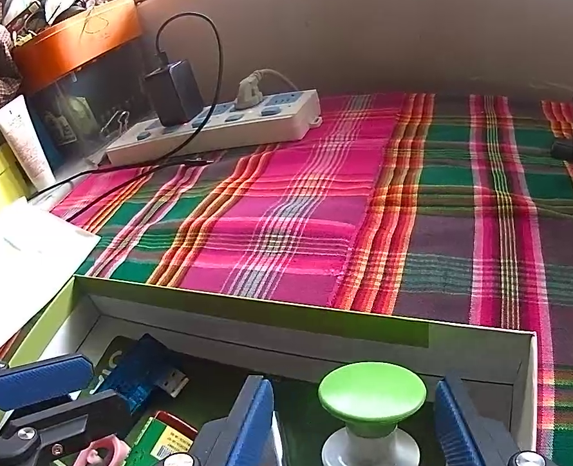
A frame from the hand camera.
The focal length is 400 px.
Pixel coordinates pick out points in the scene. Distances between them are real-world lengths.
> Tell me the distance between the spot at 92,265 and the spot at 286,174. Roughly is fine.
That's roughly 17 centimetres.
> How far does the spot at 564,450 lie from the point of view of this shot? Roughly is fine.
About 10 centimetres.
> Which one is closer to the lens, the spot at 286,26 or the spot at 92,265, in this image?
Pretty sure it's the spot at 92,265.
